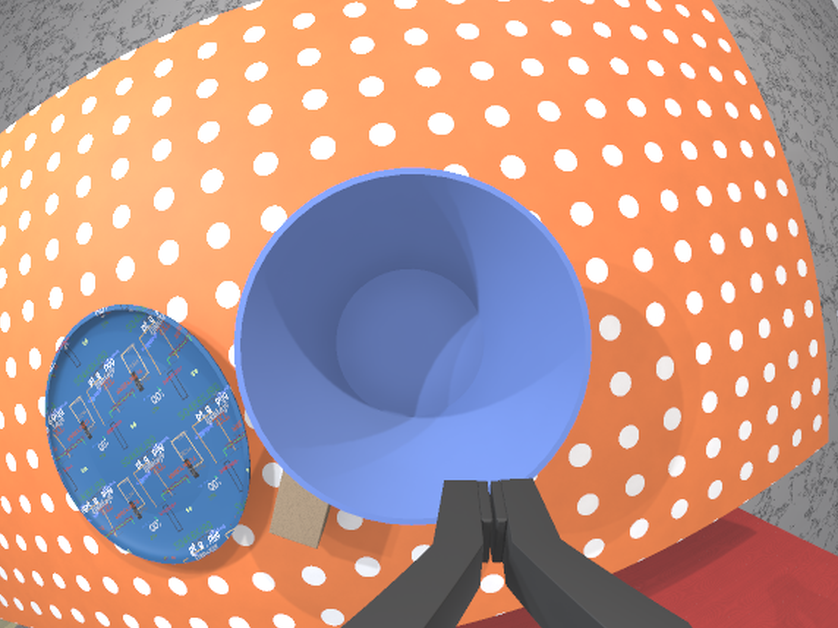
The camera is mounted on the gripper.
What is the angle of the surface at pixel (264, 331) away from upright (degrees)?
~20°
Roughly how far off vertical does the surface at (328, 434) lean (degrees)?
~22°
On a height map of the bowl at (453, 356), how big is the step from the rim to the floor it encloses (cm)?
~11.5 cm
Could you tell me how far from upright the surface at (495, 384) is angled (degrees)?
~22°
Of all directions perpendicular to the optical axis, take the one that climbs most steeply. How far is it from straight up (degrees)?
~87°
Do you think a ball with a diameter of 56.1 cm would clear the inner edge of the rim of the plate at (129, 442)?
no
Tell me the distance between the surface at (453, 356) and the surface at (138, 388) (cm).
~32.2 cm
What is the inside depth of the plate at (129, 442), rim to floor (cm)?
~2.0 cm
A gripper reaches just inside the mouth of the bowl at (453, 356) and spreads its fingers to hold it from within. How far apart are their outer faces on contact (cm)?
~22.3 cm
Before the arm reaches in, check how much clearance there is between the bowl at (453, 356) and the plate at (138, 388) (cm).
~8.2 cm
